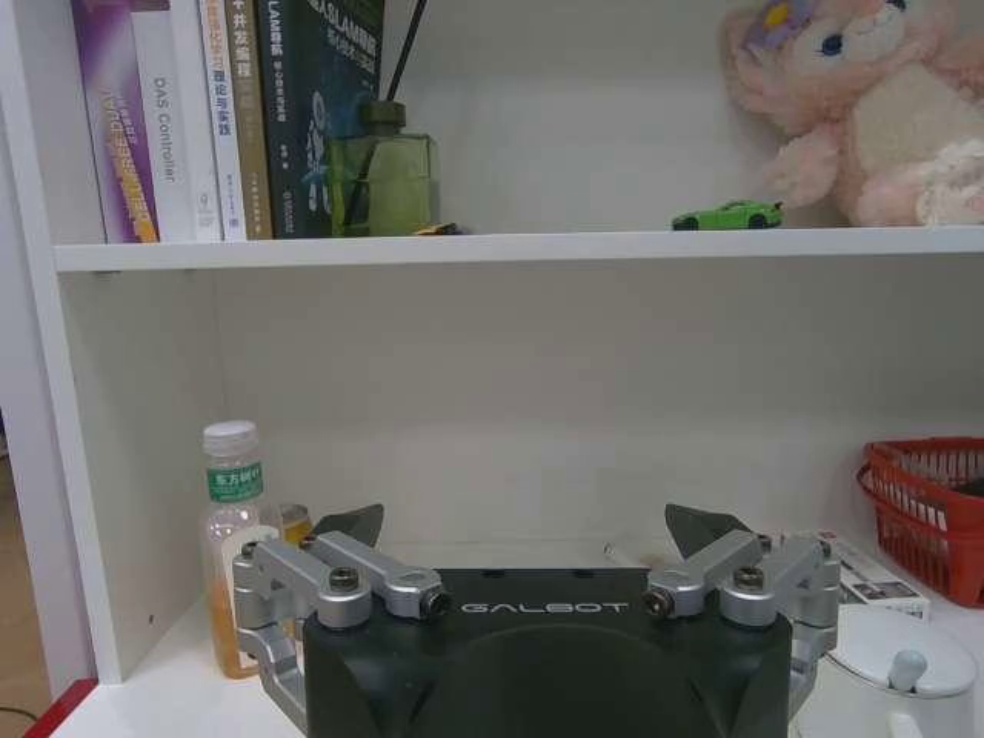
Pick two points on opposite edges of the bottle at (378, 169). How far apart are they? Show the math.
Real size ≈ 9.1 cm
Opposite edges: (329, 171), (435, 167)
Size in pixels = √((435 − 329)² + (171 − 167)²) = 106 px
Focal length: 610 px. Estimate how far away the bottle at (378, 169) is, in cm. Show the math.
Distance from the camera = focal length × real size / size in pixels = 610 × 9.1 / 106 = 52.4 cm
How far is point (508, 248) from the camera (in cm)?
41.8
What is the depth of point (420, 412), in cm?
68.7
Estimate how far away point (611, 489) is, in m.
0.705
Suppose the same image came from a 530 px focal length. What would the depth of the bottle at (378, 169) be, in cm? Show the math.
Distance from the camera = focal length × real size / size in pixels = 530 × 9.1 / 106 = 45.5 cm
